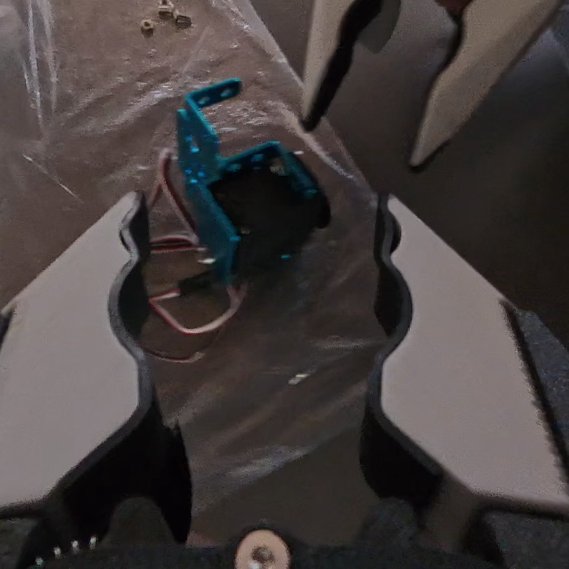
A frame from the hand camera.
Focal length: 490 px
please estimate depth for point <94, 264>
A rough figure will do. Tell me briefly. I'd estimate 10 cm.
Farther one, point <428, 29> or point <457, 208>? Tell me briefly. Point <428, 29> is deeper.
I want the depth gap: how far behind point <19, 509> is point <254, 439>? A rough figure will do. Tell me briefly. It's 13 cm farther away.
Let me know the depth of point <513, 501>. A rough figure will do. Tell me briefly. Approximately 6 cm.
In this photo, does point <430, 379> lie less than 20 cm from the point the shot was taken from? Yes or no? yes
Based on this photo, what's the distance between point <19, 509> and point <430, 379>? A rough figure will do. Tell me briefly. Close to 6 cm.
